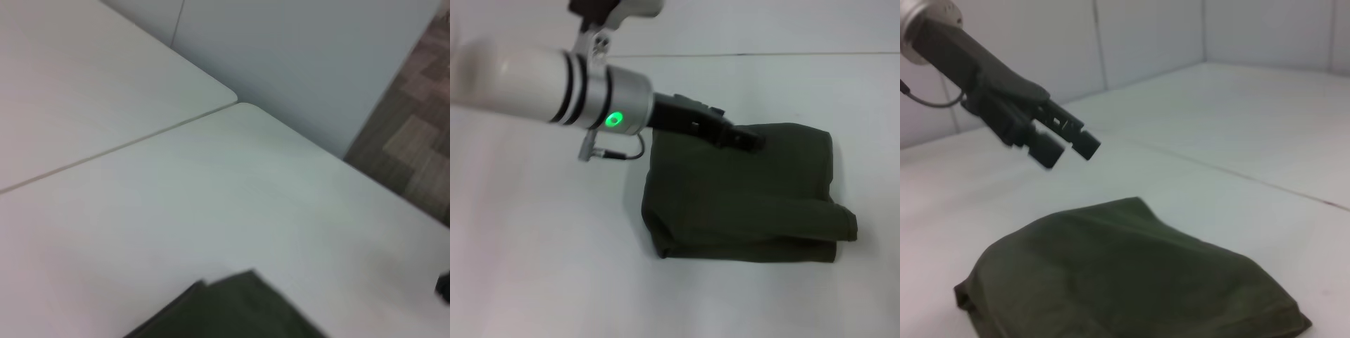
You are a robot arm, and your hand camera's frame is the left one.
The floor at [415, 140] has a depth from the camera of 238.8 centimeters.
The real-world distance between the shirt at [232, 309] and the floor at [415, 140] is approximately 229.5 centimeters.
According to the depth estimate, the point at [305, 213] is 53.3 centimeters from the camera.
